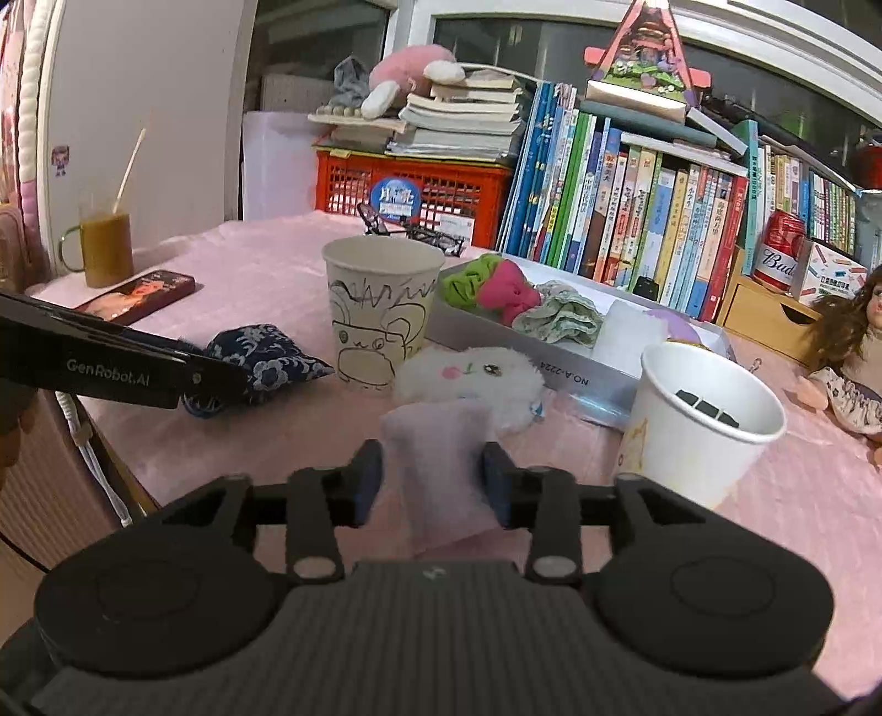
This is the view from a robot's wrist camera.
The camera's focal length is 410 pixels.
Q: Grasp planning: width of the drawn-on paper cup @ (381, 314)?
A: 6.0 cm
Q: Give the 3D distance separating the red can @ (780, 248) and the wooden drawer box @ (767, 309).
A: 9.2 cm
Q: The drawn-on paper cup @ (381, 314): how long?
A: 10.3 cm
